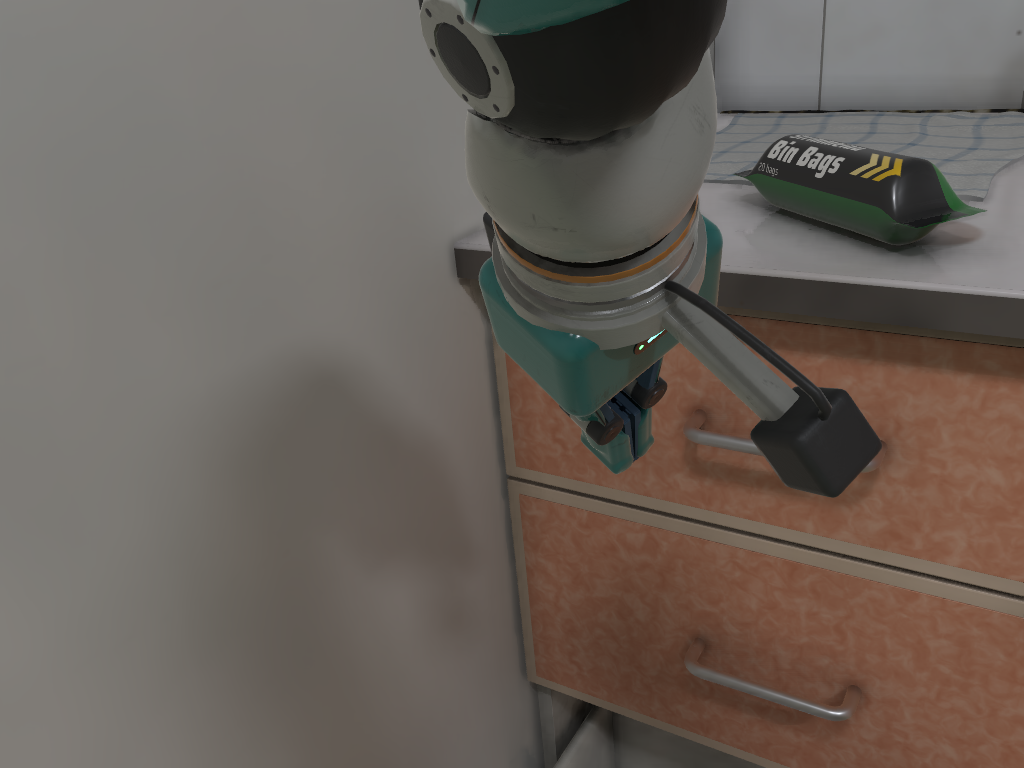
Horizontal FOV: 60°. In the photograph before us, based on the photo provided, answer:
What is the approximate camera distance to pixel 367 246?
0.567 metres

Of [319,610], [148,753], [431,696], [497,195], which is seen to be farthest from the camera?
[431,696]

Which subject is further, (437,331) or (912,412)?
(437,331)

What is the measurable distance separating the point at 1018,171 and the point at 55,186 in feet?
2.216

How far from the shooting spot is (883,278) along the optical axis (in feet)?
1.642

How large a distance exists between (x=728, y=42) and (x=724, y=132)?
0.544 ft

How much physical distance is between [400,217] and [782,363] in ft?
1.282

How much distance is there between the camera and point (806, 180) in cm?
59.1

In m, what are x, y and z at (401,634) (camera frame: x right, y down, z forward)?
(-0.083, 0.189, 0.666)

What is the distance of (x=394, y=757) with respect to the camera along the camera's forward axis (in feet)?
2.243

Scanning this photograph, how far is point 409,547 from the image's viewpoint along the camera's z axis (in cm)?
65.8

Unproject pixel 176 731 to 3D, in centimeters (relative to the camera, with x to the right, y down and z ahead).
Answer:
(-18.6, 19.3, 49.1)

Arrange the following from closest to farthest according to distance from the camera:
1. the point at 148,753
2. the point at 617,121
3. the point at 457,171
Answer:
the point at 617,121
the point at 148,753
the point at 457,171

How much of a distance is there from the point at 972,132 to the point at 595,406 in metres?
0.707

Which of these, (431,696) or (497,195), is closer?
(497,195)

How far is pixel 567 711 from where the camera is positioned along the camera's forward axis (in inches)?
35.85

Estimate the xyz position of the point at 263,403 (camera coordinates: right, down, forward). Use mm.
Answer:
(-144, 11, 510)

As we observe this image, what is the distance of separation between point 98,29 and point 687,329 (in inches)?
11.84

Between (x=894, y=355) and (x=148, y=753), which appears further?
(x=894, y=355)

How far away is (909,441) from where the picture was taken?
55.7 cm

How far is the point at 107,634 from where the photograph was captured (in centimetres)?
44.2

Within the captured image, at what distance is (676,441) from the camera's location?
0.648 metres

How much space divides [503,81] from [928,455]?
463 millimetres
